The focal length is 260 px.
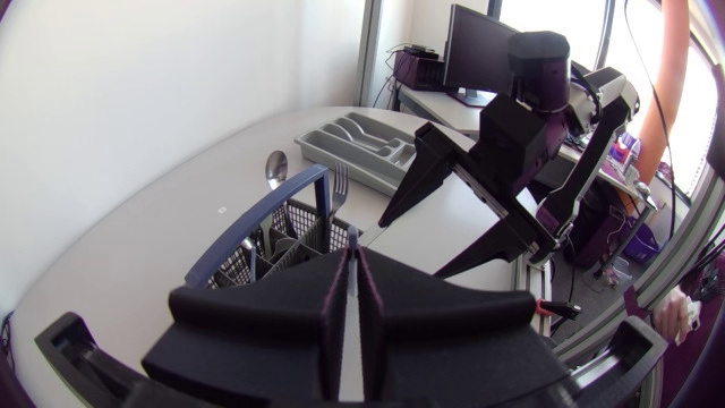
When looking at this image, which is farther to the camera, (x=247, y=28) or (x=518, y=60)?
(x=247, y=28)

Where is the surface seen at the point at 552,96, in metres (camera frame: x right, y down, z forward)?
(0.169, -0.074, 0.159)

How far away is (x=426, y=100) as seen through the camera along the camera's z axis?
1.273 m

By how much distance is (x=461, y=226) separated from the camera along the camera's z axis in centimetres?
54.7

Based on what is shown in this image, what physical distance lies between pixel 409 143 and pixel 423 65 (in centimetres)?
77.9

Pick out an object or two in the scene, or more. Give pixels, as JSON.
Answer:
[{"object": "organizer", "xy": [357, 143]}]

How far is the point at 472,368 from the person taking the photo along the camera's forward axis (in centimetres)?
3.1

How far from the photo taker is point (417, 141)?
0.222m

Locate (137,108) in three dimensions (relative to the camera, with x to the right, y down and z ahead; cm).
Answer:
(-53.9, -19.3, 45.7)

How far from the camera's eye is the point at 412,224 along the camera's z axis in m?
0.540

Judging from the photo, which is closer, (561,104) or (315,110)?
(561,104)

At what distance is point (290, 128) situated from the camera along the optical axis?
85.2 cm

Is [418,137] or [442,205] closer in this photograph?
[418,137]

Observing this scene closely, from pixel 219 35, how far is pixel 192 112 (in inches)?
9.57

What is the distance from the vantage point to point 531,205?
62.9 cm

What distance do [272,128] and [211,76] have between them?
0.939ft

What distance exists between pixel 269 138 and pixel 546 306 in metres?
0.849

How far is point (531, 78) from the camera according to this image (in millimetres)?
155
